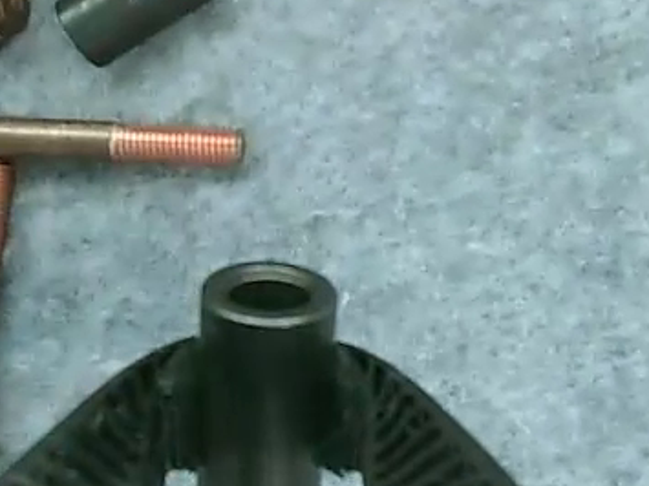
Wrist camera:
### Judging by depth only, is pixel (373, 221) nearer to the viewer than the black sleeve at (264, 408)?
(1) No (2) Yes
(1) No

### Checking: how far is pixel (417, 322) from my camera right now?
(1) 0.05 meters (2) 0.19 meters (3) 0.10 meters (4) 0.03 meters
(2) 0.19 meters

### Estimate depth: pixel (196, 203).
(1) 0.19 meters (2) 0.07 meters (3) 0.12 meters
(1) 0.19 meters

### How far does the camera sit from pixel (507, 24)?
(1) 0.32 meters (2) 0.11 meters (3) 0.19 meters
(3) 0.19 meters

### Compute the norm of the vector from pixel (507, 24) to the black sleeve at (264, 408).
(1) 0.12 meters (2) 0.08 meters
(1) 0.12 meters

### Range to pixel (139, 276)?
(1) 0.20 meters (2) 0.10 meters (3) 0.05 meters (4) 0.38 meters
(1) 0.20 meters

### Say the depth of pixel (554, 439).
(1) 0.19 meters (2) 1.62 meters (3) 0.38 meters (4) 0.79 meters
(1) 0.19 meters

